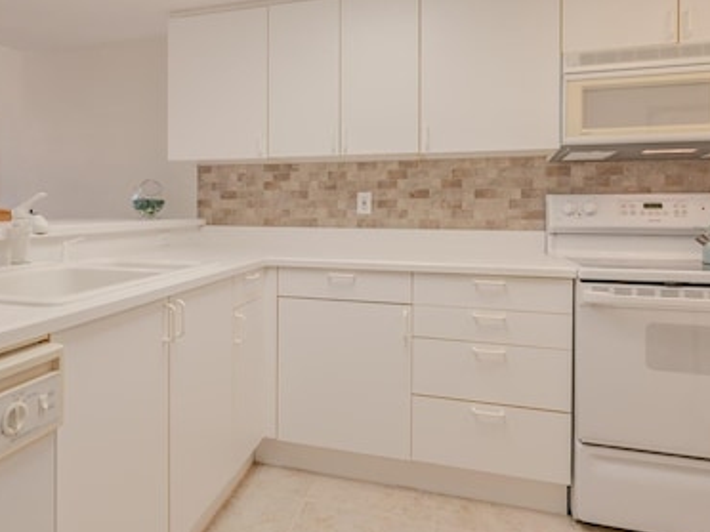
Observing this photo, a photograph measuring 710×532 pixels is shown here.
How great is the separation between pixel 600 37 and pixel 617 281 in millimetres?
973

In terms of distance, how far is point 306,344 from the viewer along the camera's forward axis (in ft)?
6.95

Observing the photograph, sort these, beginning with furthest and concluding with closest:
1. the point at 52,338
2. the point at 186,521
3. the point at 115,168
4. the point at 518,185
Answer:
the point at 115,168 > the point at 518,185 > the point at 186,521 > the point at 52,338

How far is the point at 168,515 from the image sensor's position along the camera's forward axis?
140 cm

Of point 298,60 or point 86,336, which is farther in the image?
point 298,60

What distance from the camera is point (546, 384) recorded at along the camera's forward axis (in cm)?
201

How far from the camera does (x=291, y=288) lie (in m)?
2.12

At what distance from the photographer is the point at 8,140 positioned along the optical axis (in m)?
3.20

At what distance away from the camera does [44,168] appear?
3135 mm

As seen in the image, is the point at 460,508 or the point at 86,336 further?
the point at 460,508

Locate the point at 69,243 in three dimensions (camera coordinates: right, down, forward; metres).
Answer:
(-1.05, -0.08, 1.73)

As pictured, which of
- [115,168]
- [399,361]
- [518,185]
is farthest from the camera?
[115,168]

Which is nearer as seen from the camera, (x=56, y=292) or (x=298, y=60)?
(x=56, y=292)

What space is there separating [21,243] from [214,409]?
0.82m

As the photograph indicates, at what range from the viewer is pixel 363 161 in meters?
2.58

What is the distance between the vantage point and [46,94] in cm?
306

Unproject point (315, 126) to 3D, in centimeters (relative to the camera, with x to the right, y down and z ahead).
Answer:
(-19, -65, 234)

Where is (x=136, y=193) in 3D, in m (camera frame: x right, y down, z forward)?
(-1.33, -0.44, 2.90)

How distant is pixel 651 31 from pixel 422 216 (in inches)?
44.3

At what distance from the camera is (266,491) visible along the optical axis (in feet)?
6.71

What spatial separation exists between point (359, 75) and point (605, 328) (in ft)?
4.52

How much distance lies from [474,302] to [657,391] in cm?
61

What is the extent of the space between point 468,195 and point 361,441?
121 cm
